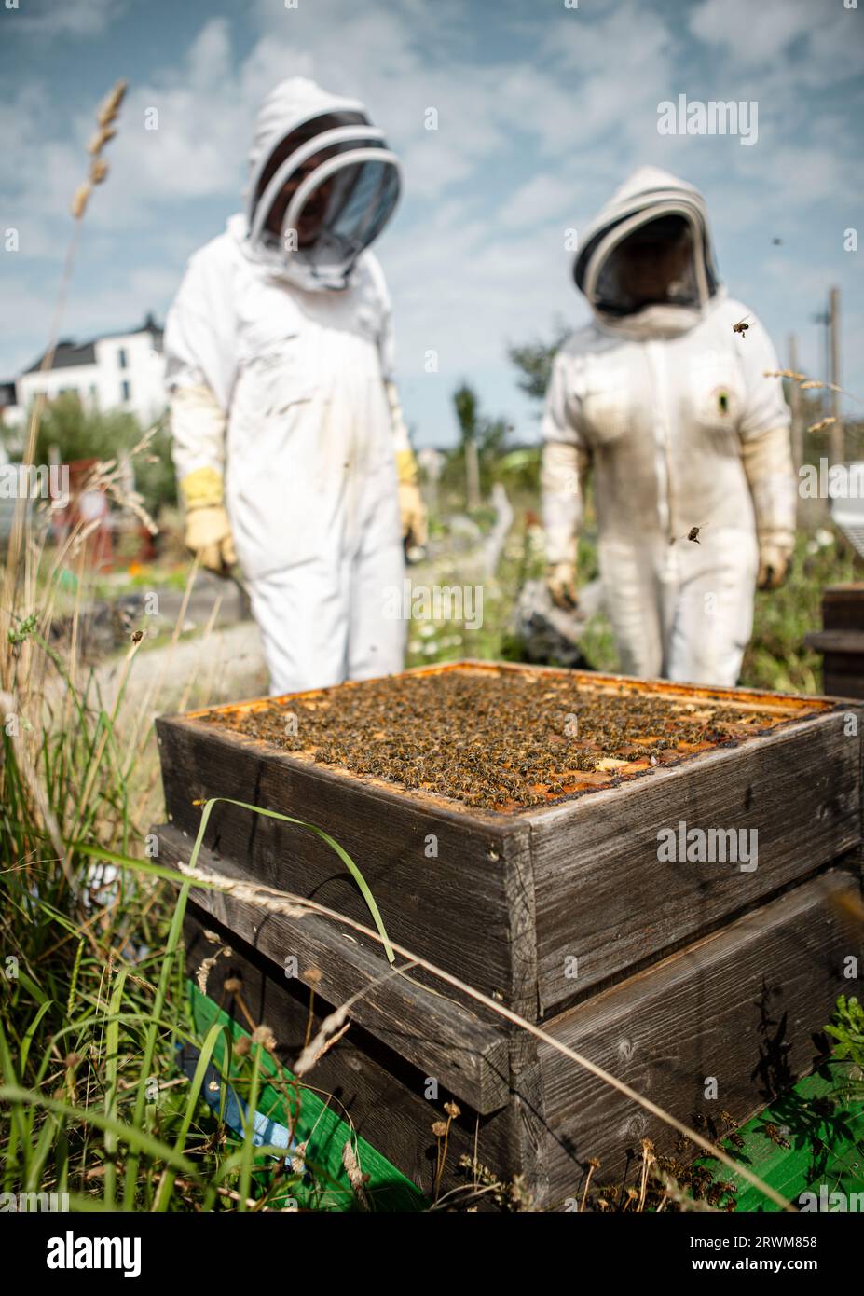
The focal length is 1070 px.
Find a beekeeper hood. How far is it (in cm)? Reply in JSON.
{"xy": [318, 186], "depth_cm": 245.1}
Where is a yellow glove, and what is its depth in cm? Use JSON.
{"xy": [208, 520], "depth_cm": 251.3}
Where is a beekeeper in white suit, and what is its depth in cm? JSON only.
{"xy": [299, 394], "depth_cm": 248.5}
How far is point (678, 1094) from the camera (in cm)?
145.0
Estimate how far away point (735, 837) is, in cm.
150.3
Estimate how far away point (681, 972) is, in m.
1.440
